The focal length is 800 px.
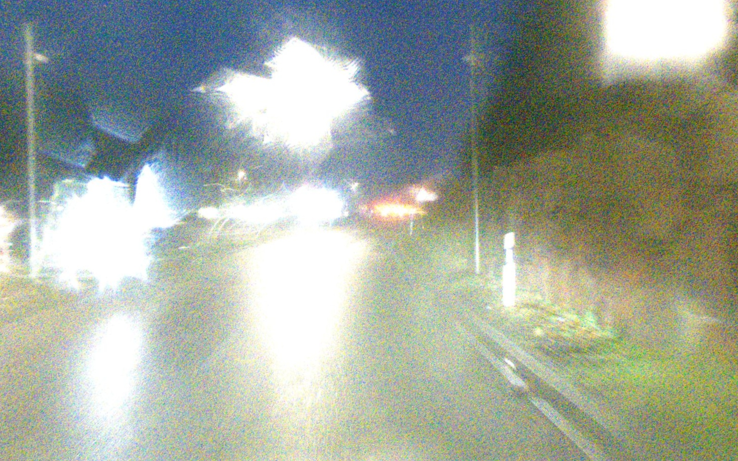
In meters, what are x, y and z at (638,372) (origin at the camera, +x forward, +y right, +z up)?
(6.62, 2.18, -1.10)

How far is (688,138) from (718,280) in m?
1.19

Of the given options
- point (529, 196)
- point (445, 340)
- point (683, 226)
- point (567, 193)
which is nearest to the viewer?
point (683, 226)

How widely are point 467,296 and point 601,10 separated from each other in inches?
251

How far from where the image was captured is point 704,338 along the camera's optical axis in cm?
673

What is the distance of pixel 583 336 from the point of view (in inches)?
349

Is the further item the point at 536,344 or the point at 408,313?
the point at 408,313

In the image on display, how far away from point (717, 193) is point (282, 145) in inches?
1857

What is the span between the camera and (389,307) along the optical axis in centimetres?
1273

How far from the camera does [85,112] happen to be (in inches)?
2252

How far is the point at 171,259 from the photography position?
69.1ft

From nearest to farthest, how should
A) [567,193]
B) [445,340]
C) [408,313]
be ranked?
[445,340], [567,193], [408,313]

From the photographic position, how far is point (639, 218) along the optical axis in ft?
26.8

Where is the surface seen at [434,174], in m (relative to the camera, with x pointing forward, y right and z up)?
(53.12, 4.34, 3.53)

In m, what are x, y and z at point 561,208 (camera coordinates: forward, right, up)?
(11.35, 2.70, 0.29)

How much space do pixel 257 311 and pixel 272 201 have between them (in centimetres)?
4133

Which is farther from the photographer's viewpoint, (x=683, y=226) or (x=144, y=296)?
(x=144, y=296)

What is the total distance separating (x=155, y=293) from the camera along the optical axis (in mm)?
14185

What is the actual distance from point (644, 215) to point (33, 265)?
15416 millimetres

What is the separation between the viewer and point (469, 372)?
25.3 feet

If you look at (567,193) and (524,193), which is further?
(524,193)

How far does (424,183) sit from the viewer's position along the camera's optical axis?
5318 cm

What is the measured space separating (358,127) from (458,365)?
1798 inches
